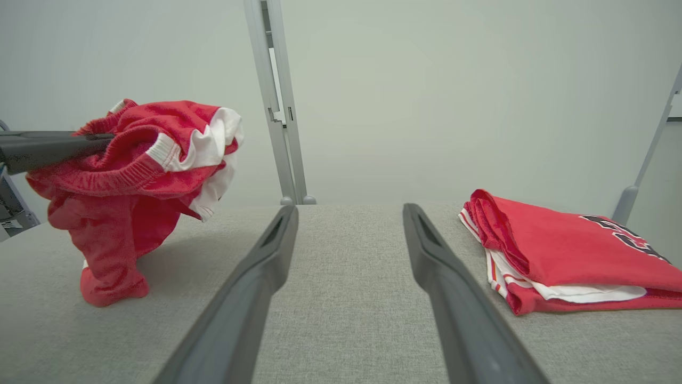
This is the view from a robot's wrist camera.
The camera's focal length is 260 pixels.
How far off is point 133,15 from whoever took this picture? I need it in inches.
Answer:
24.7in
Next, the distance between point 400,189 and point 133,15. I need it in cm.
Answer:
83.0cm
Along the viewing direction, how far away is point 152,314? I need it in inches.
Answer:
10.4in
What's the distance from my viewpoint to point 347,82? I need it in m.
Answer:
0.657m
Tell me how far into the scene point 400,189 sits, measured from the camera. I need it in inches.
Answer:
30.3in
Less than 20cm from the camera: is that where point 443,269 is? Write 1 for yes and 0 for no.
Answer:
1
